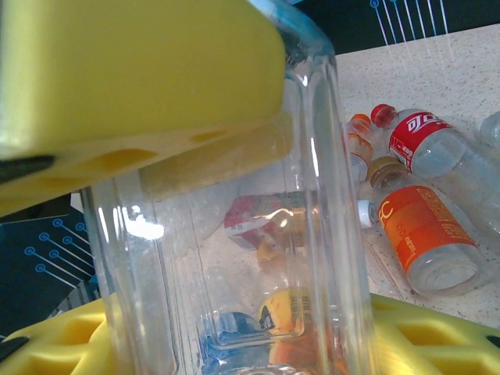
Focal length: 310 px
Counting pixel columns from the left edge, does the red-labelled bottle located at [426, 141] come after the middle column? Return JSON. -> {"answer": "yes"}
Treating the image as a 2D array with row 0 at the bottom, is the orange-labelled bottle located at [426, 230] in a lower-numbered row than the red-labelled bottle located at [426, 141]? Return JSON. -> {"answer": "yes"}
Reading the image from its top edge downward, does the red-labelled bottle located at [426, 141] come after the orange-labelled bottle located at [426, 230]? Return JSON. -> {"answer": "no"}
